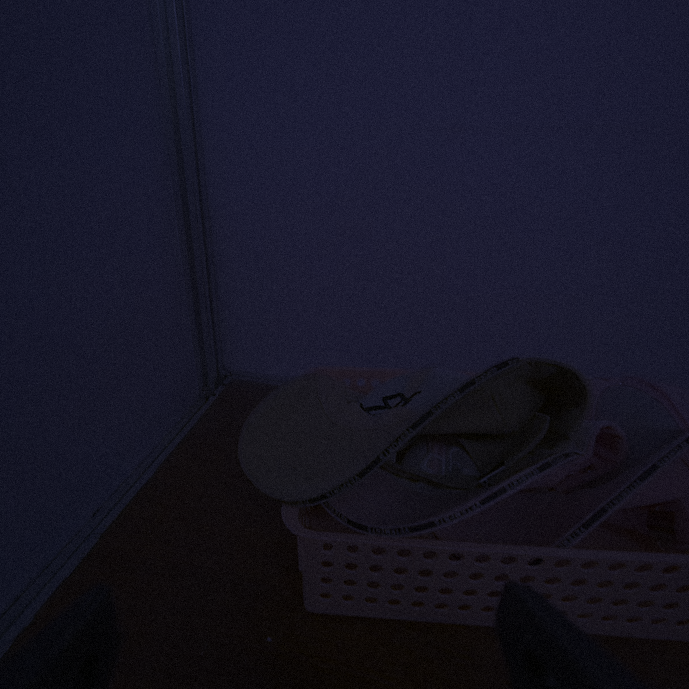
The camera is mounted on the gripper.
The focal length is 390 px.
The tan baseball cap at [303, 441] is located 18 cm from the end effector's fingertips.
